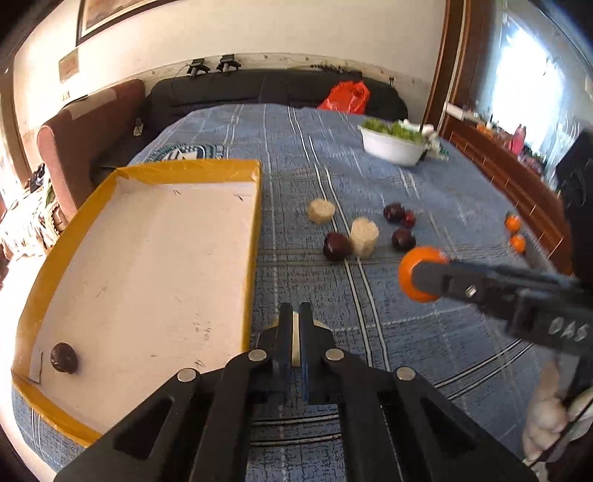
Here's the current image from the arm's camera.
The spot at (311, 232) lies at roughly 255 mm from the camera.
Measured from the camera, the closer of the spot at (396, 108) and the spot at (467, 216) is the spot at (467, 216).
Straight-line distance, the spot at (396, 108) to the spot at (311, 232): 1598 mm.
For the spot at (366, 354) versus the spot at (292, 88), closer to the camera is the spot at (366, 354).
The z-distance from the camera to the spot at (421, 333) is 176 mm.
From where the picture was taken, the spot at (470, 198) is about 359 mm away.
